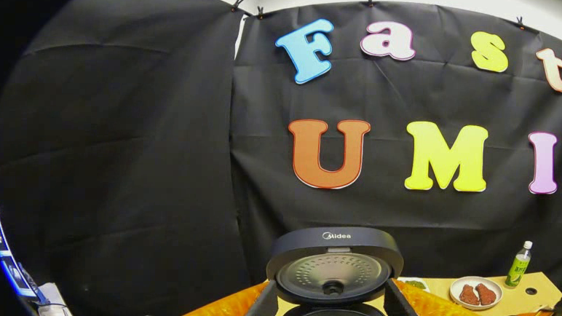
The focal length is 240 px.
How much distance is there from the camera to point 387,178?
0.759 meters

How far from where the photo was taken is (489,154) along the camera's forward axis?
59.1 cm

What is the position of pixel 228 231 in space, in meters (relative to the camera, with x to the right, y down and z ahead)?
(-0.237, 0.343, 0.928)

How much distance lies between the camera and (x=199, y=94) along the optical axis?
0.844 meters

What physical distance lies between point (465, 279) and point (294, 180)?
2.412 feet

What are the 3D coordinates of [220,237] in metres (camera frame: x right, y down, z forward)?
(-0.265, 0.360, 0.895)

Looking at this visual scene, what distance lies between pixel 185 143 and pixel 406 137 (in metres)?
0.799

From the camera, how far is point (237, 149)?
38.05 inches

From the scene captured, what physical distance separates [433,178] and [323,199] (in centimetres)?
41.9

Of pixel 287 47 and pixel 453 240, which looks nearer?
pixel 453 240

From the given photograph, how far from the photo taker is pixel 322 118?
2.878 ft

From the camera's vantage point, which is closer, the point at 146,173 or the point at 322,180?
the point at 146,173

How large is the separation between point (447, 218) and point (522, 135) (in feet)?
1.640

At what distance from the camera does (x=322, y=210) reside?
0.842 m

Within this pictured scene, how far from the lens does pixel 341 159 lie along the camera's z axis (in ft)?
2.758

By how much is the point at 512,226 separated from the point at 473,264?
0.764 feet

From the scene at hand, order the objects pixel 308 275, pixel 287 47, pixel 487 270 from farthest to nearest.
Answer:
pixel 287 47 > pixel 487 270 > pixel 308 275

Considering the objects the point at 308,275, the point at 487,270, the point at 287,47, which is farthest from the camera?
the point at 287,47

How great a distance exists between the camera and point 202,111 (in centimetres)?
86.2

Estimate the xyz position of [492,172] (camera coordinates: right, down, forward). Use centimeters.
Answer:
(75.4, 3.7, 58.2)

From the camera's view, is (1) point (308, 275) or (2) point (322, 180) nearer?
(1) point (308, 275)

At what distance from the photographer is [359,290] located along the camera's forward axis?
336mm

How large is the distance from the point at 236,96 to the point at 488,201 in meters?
1.125
